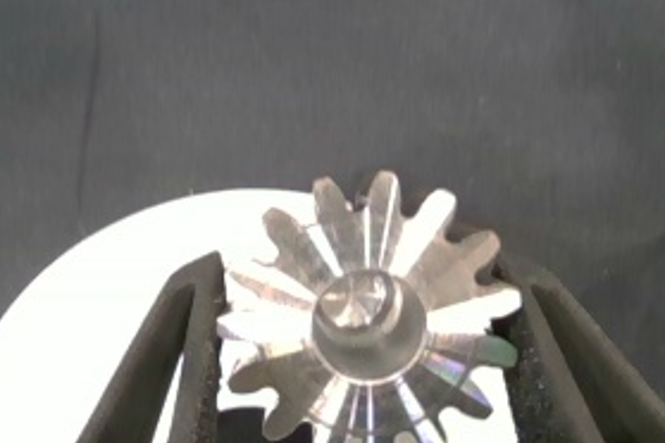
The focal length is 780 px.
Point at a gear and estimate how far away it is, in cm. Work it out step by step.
Position in the image: (365, 310)
Edge pixels: (250, 265), (472, 371)
Size in pixels = √((472 − 250)² + (371 − 265)²) = 246 px
True size ≈ 3.4 cm
Distance from the camera = focal length × true size / size in pixels = 780 × 3.4 / 246 = 10.8 cm
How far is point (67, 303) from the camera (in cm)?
16.1
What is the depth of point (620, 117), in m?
0.154
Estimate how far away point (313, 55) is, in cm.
16.0
